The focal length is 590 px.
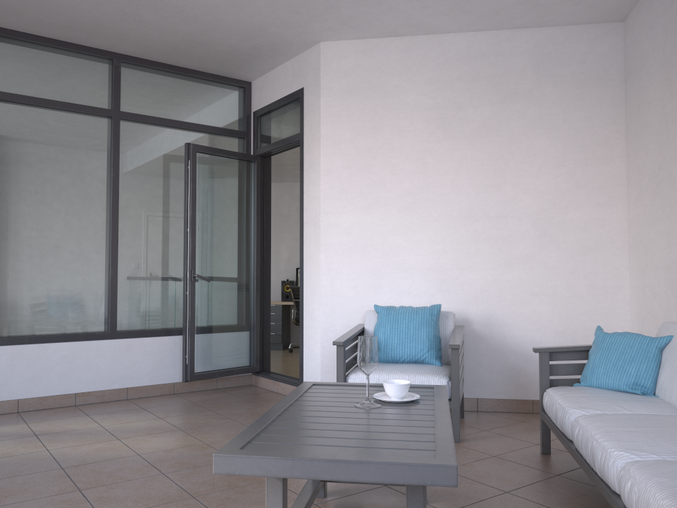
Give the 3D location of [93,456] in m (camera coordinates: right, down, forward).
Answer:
(-1.38, 1.14, 3.30)

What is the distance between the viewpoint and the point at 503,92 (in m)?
4.47

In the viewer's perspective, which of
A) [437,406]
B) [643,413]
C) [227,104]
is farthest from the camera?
[227,104]

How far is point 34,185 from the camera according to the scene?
4.56 m

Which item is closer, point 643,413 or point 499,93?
point 643,413

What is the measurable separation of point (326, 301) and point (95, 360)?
1.93 metres

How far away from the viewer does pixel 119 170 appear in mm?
4911

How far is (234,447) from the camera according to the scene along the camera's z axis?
5.91 feet

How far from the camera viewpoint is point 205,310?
199 inches

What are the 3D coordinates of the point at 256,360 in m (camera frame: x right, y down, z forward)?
(-0.76, 0.97, 5.38)

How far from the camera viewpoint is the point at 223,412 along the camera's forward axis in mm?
4380

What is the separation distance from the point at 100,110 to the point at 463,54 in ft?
9.73

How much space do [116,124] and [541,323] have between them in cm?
377

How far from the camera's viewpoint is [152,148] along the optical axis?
5.11 meters

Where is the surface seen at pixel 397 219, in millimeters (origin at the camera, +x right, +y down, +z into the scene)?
(455, -265, 4560)

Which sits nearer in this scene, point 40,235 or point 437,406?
point 437,406

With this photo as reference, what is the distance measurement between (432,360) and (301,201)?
1.76 m

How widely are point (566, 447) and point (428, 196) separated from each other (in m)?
2.29

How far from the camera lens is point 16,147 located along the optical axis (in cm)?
449

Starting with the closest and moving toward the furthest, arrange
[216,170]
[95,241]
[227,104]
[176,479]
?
1. [176,479]
2. [95,241]
3. [216,170]
4. [227,104]

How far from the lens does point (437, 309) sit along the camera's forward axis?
4.11 metres

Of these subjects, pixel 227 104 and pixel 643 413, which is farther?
pixel 227 104

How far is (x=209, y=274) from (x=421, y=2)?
2768mm
